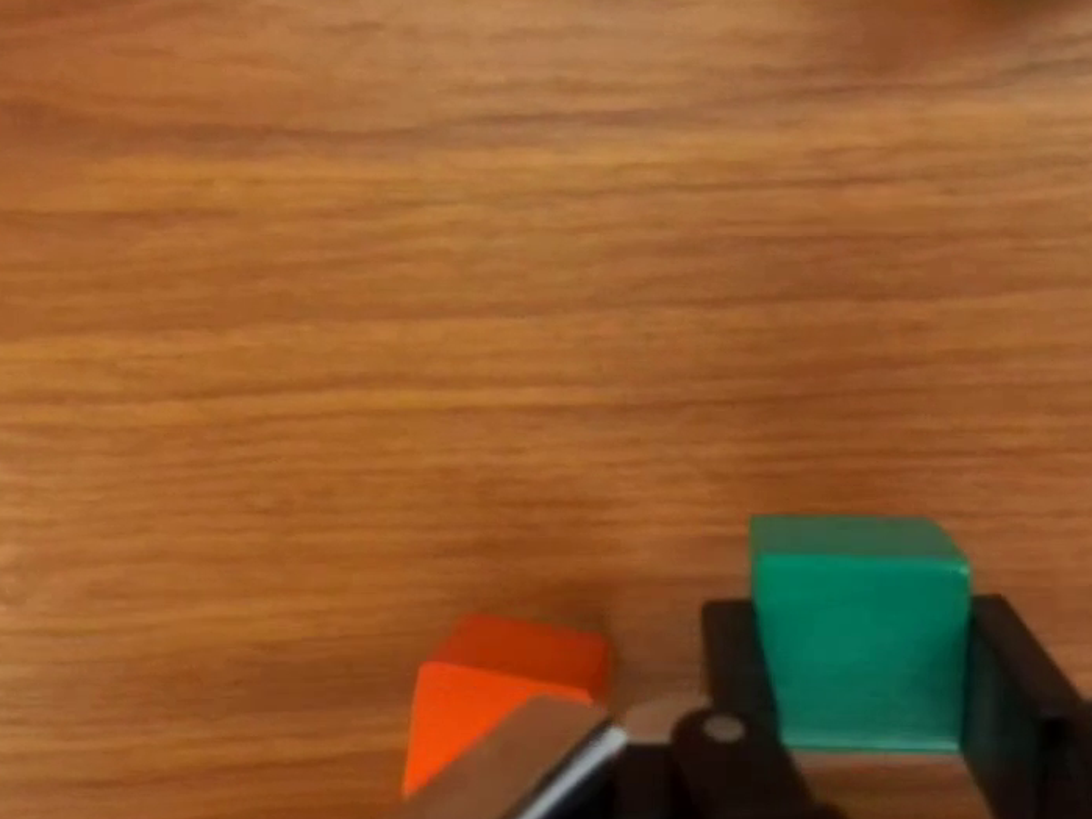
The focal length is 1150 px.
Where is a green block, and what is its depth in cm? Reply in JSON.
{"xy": [861, 650], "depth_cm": 16.3}
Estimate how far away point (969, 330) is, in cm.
20.1
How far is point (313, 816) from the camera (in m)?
0.234
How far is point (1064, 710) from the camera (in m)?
0.134
